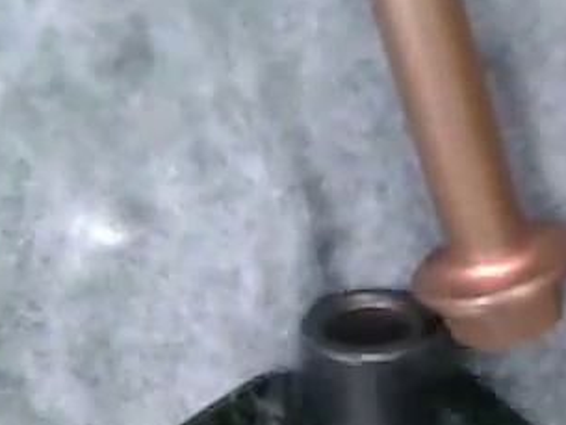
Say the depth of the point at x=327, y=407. approx. 4.2 in
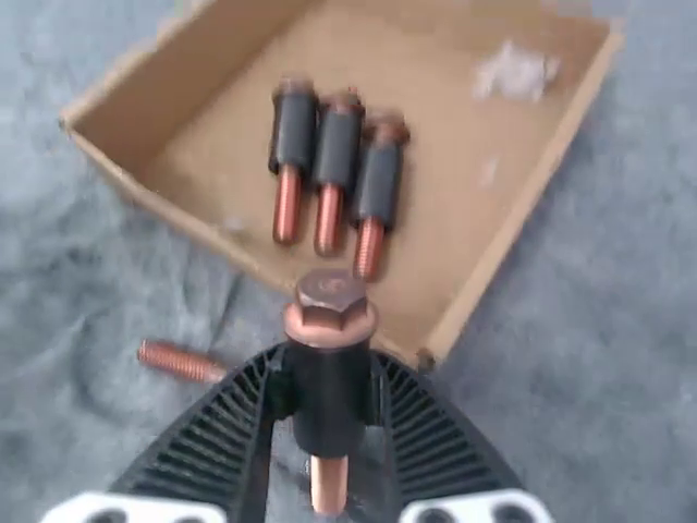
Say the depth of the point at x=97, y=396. approx. 6.9 in
